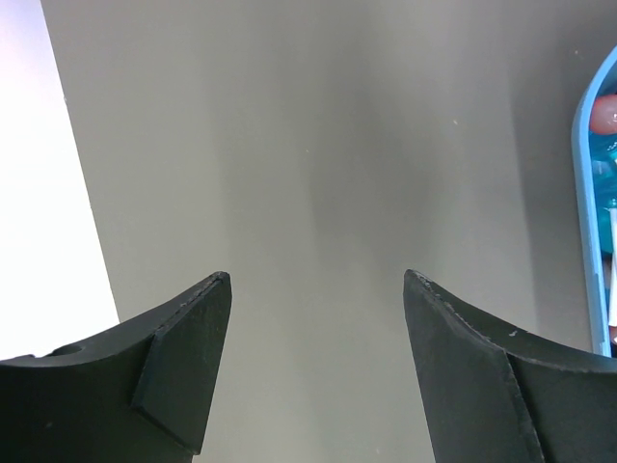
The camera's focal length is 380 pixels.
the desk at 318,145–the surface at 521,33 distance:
11 cm
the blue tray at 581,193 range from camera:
14 cm
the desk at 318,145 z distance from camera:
22 cm
